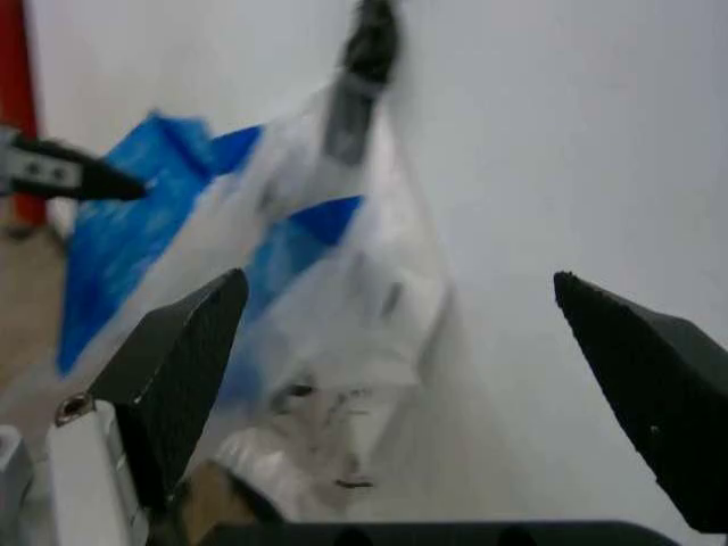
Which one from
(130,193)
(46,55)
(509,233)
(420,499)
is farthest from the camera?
(46,55)

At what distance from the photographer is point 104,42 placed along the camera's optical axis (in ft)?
1.572

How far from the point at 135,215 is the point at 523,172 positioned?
299 mm

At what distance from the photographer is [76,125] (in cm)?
54.3

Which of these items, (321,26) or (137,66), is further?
(137,66)

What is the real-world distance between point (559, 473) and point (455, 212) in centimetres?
21.3

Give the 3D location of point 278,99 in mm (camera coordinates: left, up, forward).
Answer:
(86, 140, 388)

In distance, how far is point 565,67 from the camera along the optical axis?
278 mm

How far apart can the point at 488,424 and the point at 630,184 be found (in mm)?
204

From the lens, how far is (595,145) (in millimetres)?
281

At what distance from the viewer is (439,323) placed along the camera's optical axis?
36.9cm

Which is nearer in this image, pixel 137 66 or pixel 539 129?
pixel 539 129

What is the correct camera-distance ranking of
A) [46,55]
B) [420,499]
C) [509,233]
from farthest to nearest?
1. [46,55]
2. [420,499]
3. [509,233]

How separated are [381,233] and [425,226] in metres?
0.043

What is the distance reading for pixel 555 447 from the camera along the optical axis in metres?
0.348

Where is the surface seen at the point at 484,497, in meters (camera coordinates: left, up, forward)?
(-0.133, -0.176, 0.393)

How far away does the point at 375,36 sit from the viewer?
31.3cm

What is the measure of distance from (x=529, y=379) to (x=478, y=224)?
0.391 feet

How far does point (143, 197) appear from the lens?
259mm

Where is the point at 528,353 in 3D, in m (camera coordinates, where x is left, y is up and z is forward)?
(-0.155, -0.052, 0.339)

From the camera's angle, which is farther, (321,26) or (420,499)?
(420,499)

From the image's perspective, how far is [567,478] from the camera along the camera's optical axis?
35.0 cm

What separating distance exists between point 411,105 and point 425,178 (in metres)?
0.051
